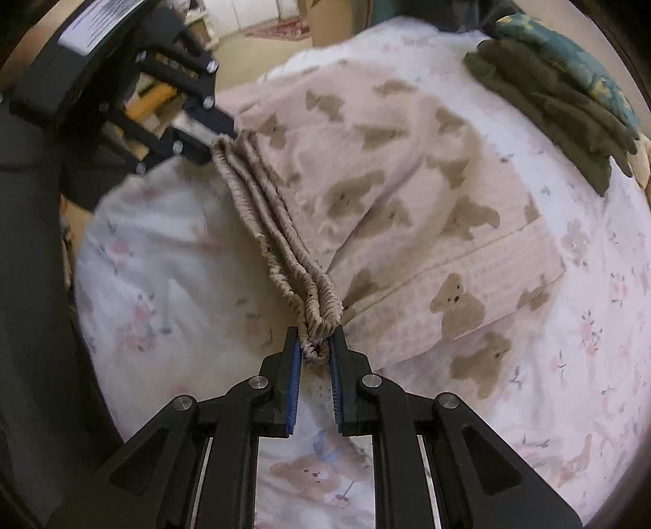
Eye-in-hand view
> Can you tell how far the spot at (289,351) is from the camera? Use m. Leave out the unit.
0.097
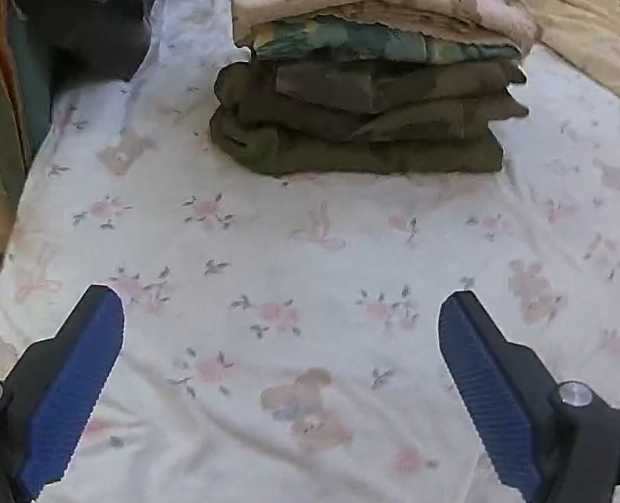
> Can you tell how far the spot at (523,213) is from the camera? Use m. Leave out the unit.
0.502
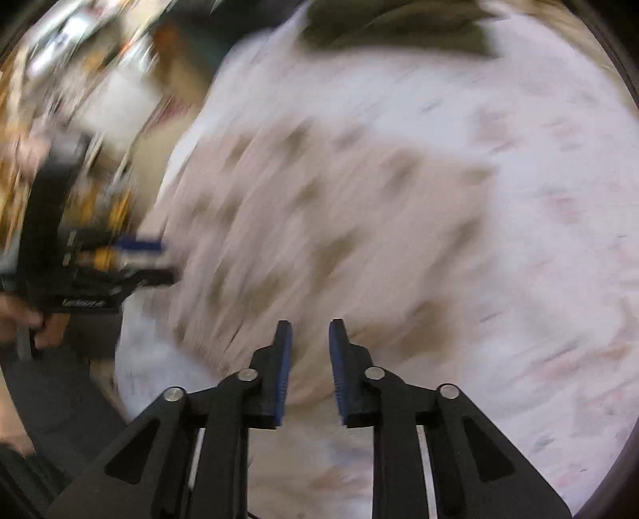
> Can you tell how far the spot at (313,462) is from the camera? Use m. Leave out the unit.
0.142
